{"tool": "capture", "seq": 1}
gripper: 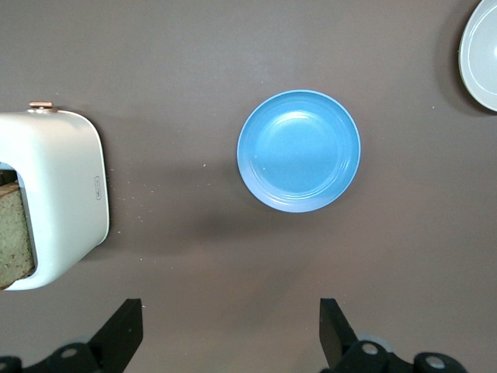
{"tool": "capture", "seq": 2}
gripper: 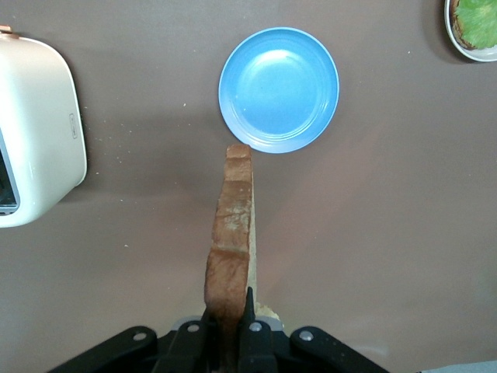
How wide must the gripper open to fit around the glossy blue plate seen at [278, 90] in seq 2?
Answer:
7.8in
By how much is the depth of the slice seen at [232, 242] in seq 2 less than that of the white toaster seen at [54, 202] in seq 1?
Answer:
9.4in
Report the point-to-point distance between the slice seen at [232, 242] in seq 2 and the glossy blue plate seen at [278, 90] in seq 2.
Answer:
16.5in
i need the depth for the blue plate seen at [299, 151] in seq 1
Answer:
19.6in
